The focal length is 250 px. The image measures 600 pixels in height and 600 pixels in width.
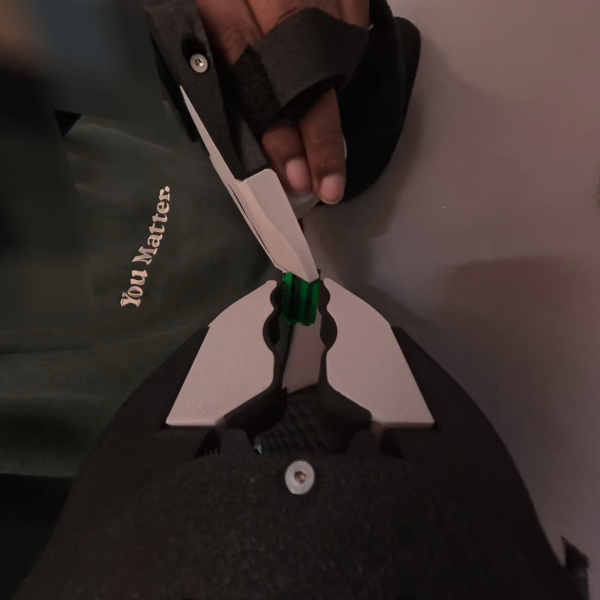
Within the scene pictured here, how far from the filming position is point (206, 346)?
8.6 centimetres

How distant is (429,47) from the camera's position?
165 millimetres

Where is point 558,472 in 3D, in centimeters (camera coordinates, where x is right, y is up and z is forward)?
(9.6, -6.4, 9.4)

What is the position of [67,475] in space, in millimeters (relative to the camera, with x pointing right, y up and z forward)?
(-197, -148, 213)

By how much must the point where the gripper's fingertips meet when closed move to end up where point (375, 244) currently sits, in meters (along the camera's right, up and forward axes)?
(0.057, 0.034, 0.048)

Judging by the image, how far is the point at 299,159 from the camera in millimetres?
104

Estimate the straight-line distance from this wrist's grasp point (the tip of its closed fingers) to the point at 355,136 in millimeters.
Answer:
132

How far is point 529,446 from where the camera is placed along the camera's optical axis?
10.1 centimetres

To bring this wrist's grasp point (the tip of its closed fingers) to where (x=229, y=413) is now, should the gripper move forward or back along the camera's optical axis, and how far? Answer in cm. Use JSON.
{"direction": "back", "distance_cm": 7.9}

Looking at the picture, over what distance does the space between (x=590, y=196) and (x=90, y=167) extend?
358 mm

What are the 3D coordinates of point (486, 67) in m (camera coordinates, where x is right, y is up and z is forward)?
(0.097, 0.121, 0.132)

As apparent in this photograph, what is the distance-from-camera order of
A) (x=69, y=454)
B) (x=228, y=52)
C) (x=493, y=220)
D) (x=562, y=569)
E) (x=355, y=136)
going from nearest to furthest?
(x=562, y=569)
(x=228, y=52)
(x=493, y=220)
(x=355, y=136)
(x=69, y=454)

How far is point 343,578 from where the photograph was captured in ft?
0.12

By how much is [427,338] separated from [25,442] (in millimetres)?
310

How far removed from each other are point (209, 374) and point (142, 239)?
0.718 feet

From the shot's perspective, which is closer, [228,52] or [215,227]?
[228,52]

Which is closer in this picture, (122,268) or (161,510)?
(161,510)

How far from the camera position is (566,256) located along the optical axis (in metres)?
0.10

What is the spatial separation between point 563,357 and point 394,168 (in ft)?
0.49

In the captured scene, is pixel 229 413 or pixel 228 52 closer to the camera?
pixel 229 413

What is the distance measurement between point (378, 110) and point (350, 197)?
0.206 feet

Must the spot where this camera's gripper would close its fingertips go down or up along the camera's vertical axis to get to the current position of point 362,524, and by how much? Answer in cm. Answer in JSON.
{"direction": "down", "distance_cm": 4.7}

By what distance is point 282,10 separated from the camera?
0.273ft

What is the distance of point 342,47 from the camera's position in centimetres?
8.5

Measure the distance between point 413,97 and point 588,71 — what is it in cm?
9.7

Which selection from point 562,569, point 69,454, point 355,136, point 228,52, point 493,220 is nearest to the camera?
point 562,569

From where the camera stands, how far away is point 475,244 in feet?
0.42
